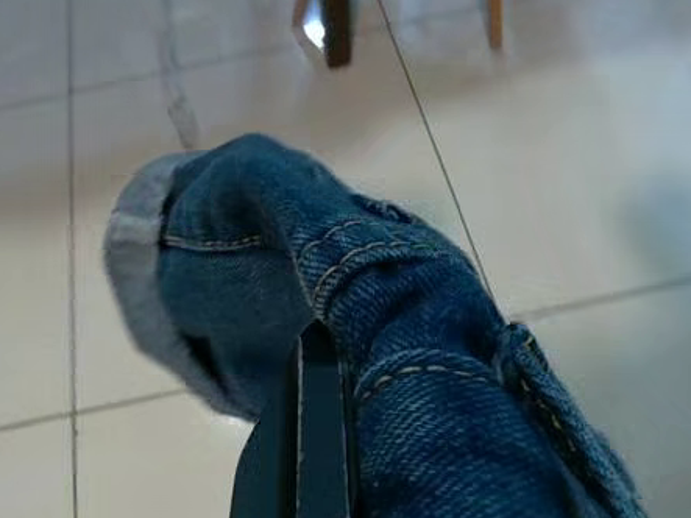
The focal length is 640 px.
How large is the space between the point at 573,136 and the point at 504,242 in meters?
0.210

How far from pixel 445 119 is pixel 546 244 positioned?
0.247m

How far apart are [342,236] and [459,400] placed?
0.108ft

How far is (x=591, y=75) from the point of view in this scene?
1013mm

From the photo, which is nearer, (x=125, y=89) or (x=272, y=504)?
(x=272, y=504)

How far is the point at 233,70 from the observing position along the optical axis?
1048mm

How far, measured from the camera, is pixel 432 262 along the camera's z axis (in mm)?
103

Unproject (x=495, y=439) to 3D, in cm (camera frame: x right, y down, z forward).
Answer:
(1.8, 2.1, 7.6)

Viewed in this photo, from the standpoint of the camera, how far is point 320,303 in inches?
3.88

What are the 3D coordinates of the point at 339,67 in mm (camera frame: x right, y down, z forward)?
(-11, -313, 1042)

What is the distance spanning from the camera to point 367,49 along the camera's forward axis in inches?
41.69

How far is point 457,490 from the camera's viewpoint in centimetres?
7.1

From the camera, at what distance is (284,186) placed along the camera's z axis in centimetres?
12.0

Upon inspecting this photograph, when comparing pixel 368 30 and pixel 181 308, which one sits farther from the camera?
pixel 368 30

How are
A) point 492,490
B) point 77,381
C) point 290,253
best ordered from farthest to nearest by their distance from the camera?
point 77,381 > point 290,253 > point 492,490

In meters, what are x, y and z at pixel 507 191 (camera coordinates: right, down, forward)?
(0.231, -0.098, 0.926)

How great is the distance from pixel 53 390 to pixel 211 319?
0.775m

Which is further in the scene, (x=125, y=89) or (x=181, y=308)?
(x=125, y=89)

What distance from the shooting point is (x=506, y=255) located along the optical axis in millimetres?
886

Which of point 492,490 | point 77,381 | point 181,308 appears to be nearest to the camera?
point 492,490

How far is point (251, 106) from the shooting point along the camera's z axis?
39.80 inches

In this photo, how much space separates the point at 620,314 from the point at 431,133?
0.369 metres
